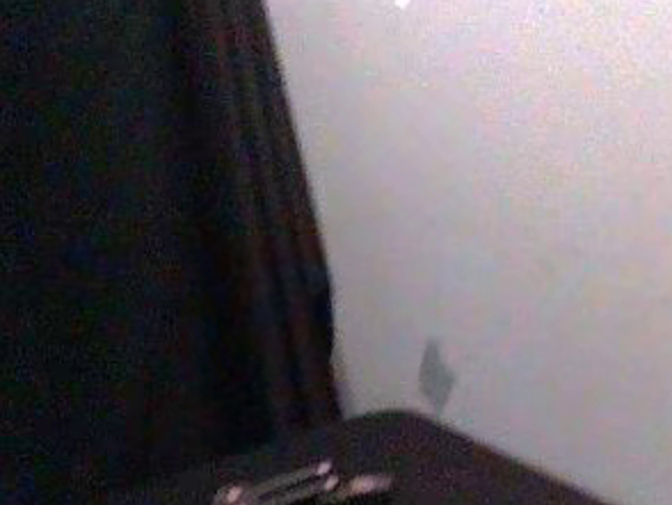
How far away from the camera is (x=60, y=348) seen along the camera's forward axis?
36.97 inches

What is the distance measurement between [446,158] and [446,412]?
242mm

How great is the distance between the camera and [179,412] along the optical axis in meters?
0.991

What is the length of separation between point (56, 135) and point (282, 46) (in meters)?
0.237

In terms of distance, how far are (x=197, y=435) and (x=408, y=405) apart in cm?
25.4

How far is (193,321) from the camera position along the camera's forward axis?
3.252 feet

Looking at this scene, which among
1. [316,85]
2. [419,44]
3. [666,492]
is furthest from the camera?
[316,85]

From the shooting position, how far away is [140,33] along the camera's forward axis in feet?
3.119

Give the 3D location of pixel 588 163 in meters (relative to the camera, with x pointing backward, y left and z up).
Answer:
(-0.563, -0.160, 0.057)

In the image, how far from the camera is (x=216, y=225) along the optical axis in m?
0.991

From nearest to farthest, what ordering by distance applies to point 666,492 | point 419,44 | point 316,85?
point 666,492, point 419,44, point 316,85

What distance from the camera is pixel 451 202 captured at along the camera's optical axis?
2.379 feet

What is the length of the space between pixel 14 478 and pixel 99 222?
26.9 cm

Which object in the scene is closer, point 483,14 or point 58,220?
point 483,14

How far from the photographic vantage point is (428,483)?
70.6cm

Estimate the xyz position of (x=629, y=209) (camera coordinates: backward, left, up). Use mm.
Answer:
(-538, -180, 27)

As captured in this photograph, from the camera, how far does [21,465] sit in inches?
36.68

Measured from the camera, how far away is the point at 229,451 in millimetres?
1016

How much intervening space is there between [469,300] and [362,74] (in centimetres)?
22.7

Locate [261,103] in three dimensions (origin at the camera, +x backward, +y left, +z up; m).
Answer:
(-0.964, 0.073, 0.150)

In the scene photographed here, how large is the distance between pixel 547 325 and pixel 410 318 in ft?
0.695

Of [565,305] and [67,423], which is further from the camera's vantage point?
[67,423]

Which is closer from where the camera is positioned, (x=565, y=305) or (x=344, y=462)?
(x=565, y=305)
